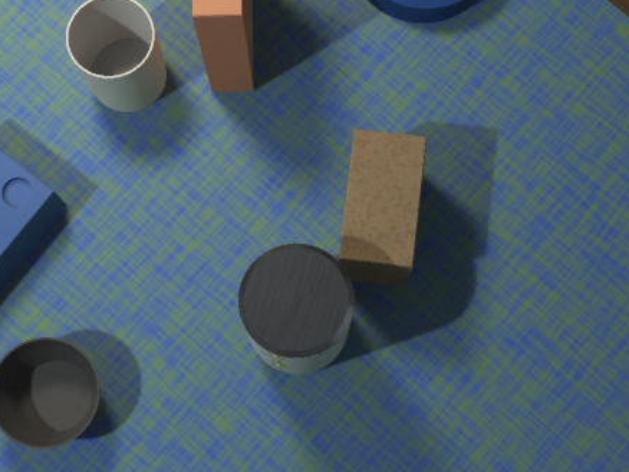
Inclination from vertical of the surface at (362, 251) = 90°
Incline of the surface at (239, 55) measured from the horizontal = 90°
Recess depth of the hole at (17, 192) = 0.3 centimeters
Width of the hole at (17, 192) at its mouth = 2.3 centimeters
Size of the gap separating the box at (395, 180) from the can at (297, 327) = 0.8 centimeters
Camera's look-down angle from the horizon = 76°
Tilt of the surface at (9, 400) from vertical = 23°
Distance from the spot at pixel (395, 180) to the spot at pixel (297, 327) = 13.4 centimeters
